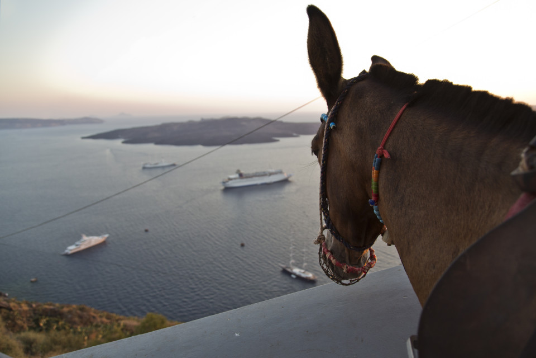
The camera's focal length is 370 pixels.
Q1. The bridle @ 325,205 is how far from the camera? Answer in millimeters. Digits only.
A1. 957

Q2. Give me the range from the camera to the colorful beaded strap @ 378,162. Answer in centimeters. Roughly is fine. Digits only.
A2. 74

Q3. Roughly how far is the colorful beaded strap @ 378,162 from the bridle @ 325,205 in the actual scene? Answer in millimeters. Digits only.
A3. 253

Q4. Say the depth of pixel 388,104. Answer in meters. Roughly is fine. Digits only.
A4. 0.78

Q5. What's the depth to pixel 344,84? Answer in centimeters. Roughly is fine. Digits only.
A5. 88

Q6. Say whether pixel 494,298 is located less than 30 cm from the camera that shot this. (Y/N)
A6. N

